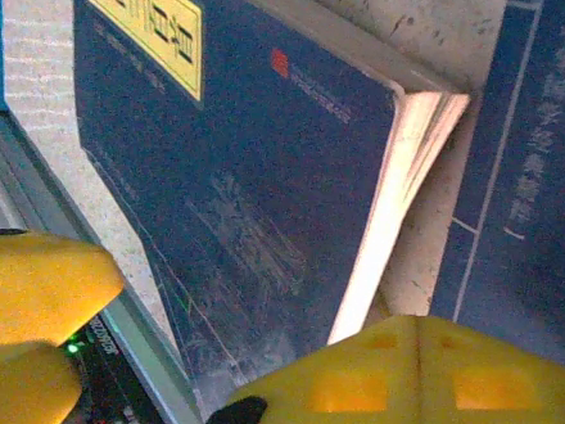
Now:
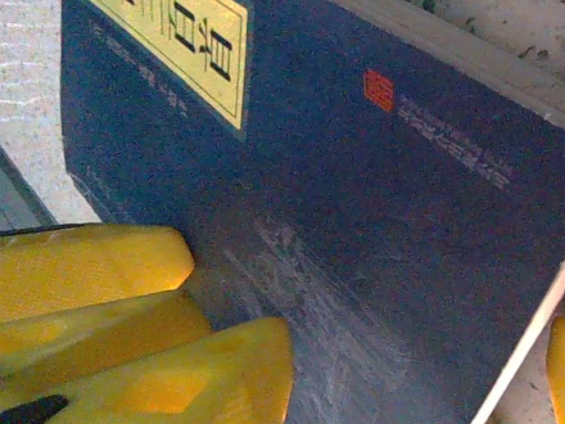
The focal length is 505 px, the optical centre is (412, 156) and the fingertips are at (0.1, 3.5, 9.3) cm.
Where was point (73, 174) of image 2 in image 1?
[85, 147]
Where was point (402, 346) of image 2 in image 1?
[301, 256]
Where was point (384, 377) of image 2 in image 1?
[290, 284]
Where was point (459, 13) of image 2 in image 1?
out of view
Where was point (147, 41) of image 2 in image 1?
[134, 35]
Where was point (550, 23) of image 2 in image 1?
out of view
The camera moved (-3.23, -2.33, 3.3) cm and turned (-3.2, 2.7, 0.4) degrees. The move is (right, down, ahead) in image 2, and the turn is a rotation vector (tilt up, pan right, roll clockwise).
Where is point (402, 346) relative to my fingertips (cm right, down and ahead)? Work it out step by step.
Match in image 1: (301, 256)
Lens distortion: small
With the camera's turn undone = (301, 256) rotated by (3.2, -2.7, -0.4) degrees = (278, 229)
Parallax in x = 278 - 402 = -124 px
Pixels from centre = 278 - 412 = -134 px
Depth = (focal length · move right - pixels from centre · move ahead) / parallax = (505 · (-3.23) - (-134) · 3.3) / (-124) = (-1631.15 - (-442.2)) / (-124) = -1188.95 / (-124) = 9.6 cm
Right of the camera = (x - centre x) · depth / focal length = (402 - 412) · 9.6 / 505 = -0.2 cm
Down from the camera = (y - centre y) · depth / focal length = (346 - 156) · 9.6 / 505 = 3.6 cm
From the fingertips = (right, down, depth) - fingertips = (-0.2, 3.6, 9.6) - (0.1, 3.5, 9.3) = (-0.3, 0.1, 0.3) cm
Between the fingers? yes
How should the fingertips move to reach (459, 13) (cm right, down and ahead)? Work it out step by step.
Match in image 1: out of view, so can't triangulate
Depth ≈ 10.7 cm
Right of the camera = (x - centre x) · depth / focal length = (459 - 412) · 10.7 / 505 = 1.0 cm
Down from the camera = (y - centre y) · depth / focal length = (13 - 156) · 10.7 / 505 = -3.0 cm
From the fingertips = (right, down, depth) - fingertips = (1.0, -3.0, 10.7) - (0.1, 3.5, 9.3) = (0.9, -6.5, 1.4) cm
Between the fingers? no
